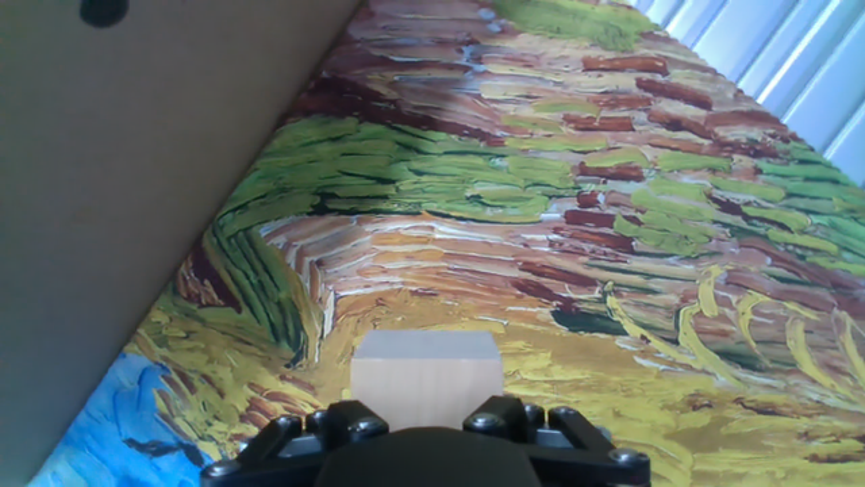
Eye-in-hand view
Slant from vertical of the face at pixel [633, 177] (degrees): 90 degrees
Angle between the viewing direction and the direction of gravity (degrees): 7 degrees
